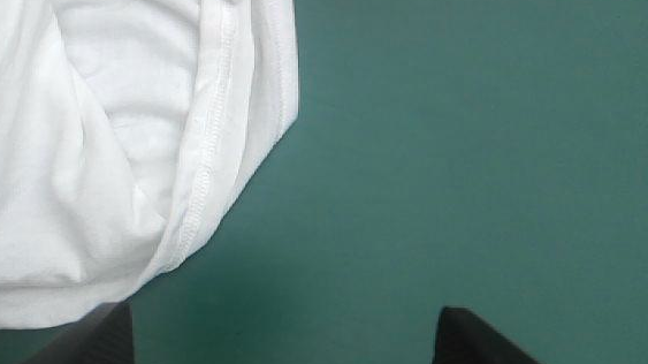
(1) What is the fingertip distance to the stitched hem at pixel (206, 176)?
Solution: About 188 millimeters
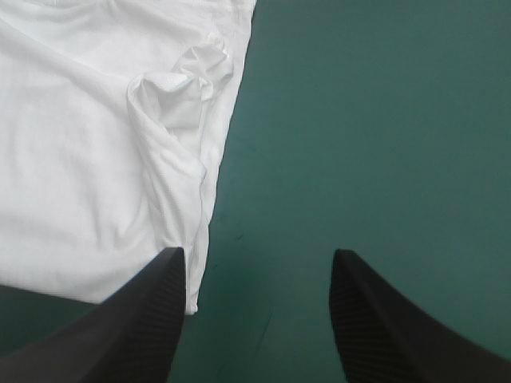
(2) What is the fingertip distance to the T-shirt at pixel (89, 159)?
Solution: About 260 millimeters
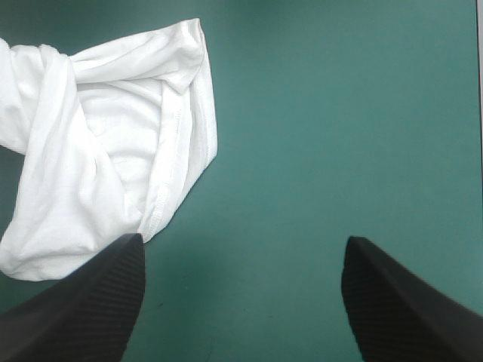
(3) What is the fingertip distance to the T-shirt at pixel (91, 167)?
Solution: About 267 millimeters
